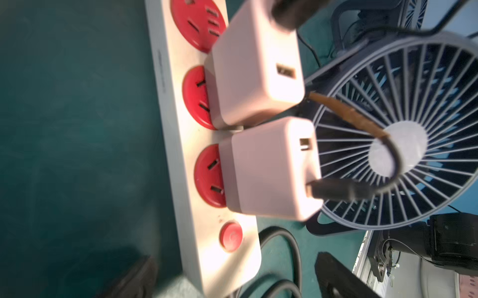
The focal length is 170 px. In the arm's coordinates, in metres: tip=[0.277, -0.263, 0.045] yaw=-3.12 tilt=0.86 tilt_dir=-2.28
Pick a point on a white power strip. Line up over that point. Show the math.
White power strip: at (218, 270)
Going straight down, the gripper lands at: (231, 245)
Error right in the picture ≈ -0.008 m
Error up in the picture ≈ -0.012 m
Picture right, in the arm's axes = (cos(yaw), sin(yaw)) = (cos(-3.12), sin(-3.12)) = (-1.000, -0.022)
Picture up, in the arm's axes = (-sin(yaw), cos(yaw)) = (0.022, -1.000)
Move = error right · picture right + error up · picture up = -0.008 · (-1.000, -0.022) + (-0.012) · (0.022, -1.000) = (0.008, 0.012) m
Goal = tip + move = (0.277, -0.263) + (0.008, 0.012) = (0.285, -0.251) m
Length of the move = √(0.008² + 0.012²) = 0.014 m
Lined up before the move (within 0.02 m)? 0.014 < 0.02, so yes
